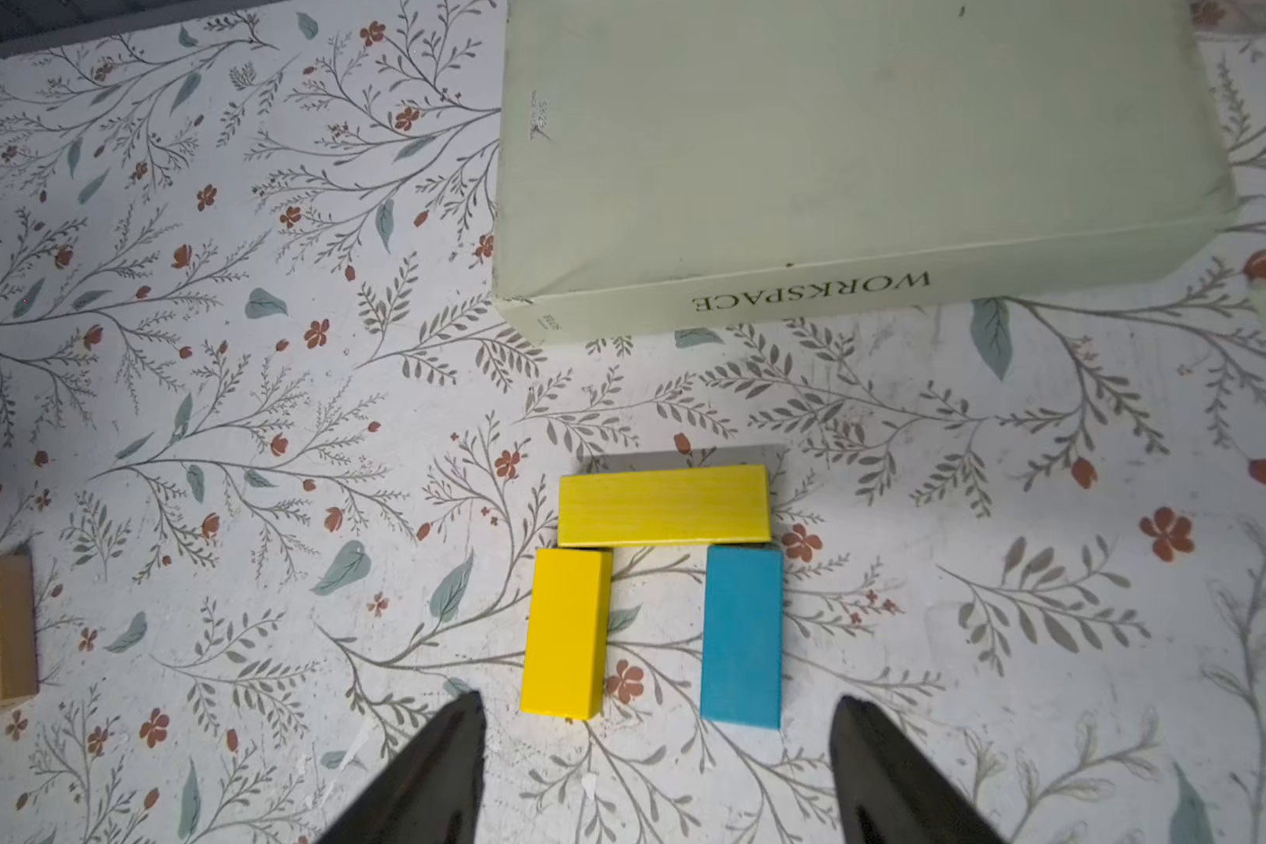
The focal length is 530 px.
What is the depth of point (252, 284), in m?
0.316
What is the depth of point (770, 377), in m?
0.236
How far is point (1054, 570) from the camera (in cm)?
19.6
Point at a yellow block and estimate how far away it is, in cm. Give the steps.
Pixel: (700, 505)
Opposite edges: (561, 510), (768, 503)
Apparent span = √((768 − 561)² + (510 − 503)²) = 207 px
Actual span ≈ 8.8 cm
Depth = focal length × actual span ÷ apparent span = 530 × 8.8 ÷ 207 = 22.5 cm
